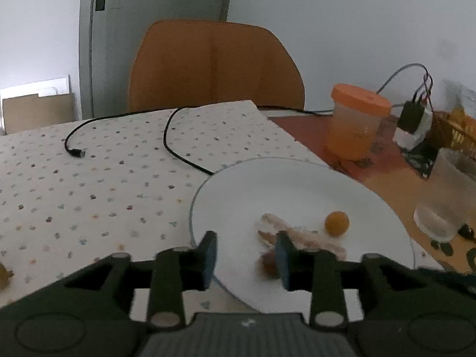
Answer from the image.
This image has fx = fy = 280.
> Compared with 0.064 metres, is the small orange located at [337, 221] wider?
No
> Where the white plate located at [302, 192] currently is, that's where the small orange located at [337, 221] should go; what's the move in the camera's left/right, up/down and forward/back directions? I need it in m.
left 0.028 / up 0.026 / forward 0.044
